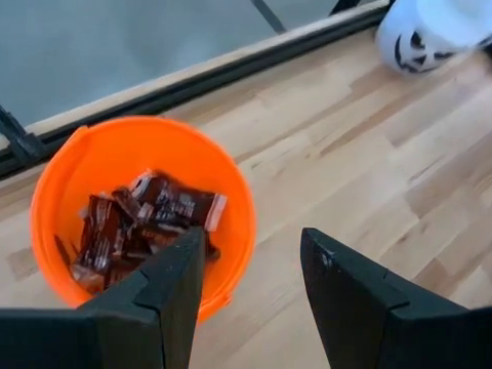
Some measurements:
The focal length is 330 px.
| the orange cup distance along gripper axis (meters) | 0.157 |
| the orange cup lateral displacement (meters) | left 0.103 |
